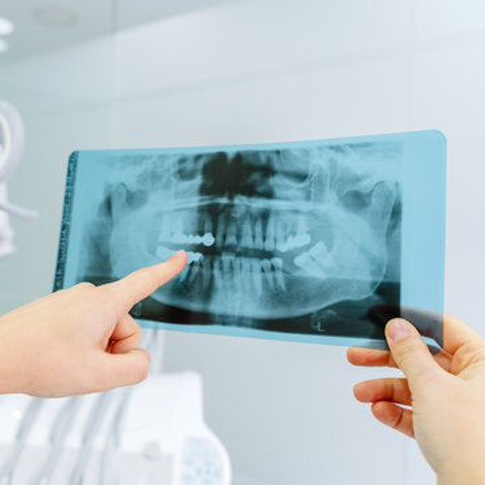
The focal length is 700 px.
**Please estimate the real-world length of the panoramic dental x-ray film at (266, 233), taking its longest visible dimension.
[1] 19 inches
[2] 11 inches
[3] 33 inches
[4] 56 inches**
[2] 11 inches

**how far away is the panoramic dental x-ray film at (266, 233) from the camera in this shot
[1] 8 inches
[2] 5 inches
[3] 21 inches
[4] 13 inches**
[3] 21 inches

